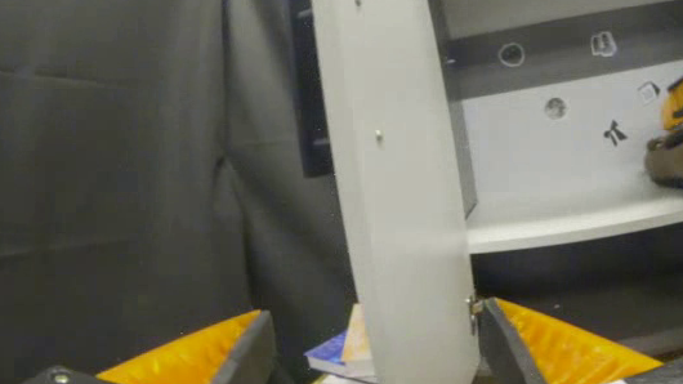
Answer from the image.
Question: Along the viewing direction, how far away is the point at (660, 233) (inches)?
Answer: 21.1 in

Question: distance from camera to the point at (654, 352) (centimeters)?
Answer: 33.1 cm

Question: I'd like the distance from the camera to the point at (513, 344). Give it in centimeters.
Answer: 11.1 cm

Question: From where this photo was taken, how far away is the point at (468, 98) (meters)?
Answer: 0.704 m

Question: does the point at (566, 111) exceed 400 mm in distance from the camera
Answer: Yes

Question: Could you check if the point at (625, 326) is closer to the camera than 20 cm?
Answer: No

